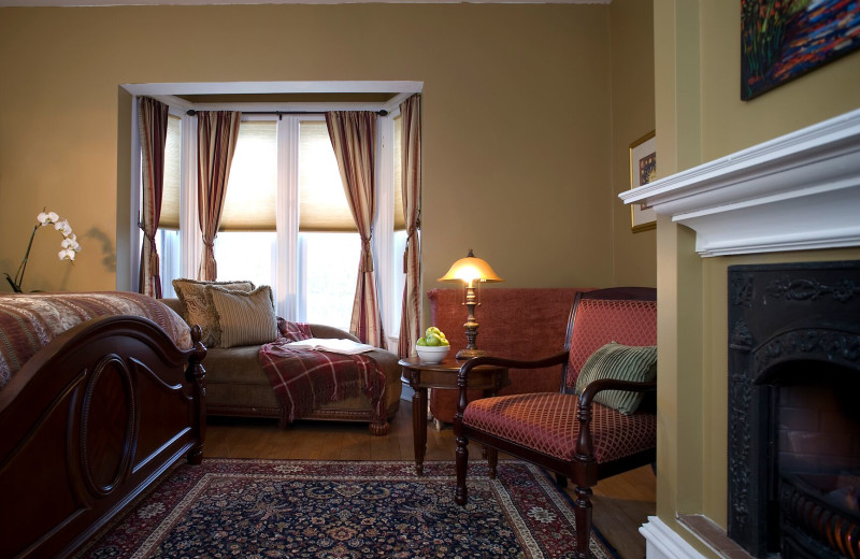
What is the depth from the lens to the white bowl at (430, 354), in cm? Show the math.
Edge pixels: (415, 350), (449, 350)
Physical size across the line of sight ≈ 18.4 cm
Size in the image = 449 - 415 = 34 px
Focal length ≈ 530 px
Distance from the camera = focal length × physical size / size in the image = 530 × 18.4 / 34 = 286.8 cm
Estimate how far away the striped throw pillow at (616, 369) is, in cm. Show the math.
Edge pixels: (577, 377), (655, 377)
Physical size across the line of sight ≈ 31.6 cm
Size in the image = 655 - 577 = 78 px
Distance from the camera = focal length × physical size / size in the image = 530 × 31.6 / 78 = 214.7 cm
